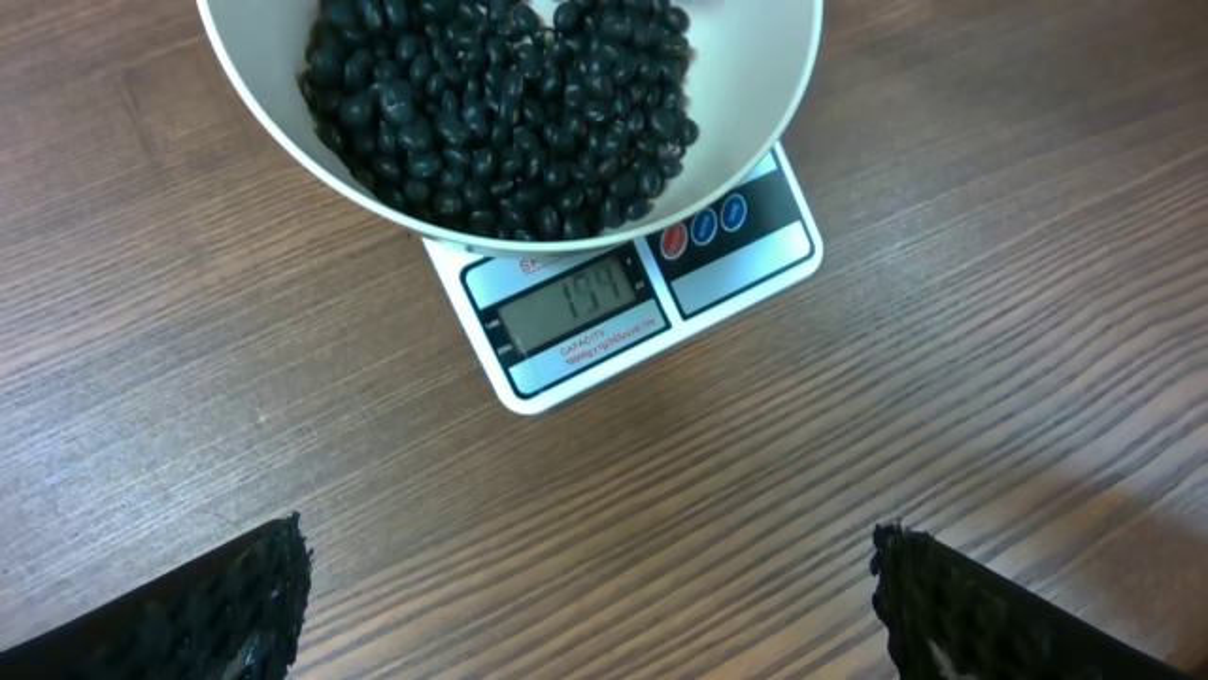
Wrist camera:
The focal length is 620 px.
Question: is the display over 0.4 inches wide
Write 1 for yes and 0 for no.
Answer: 1

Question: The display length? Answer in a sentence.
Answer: It's about 2.0 inches long.

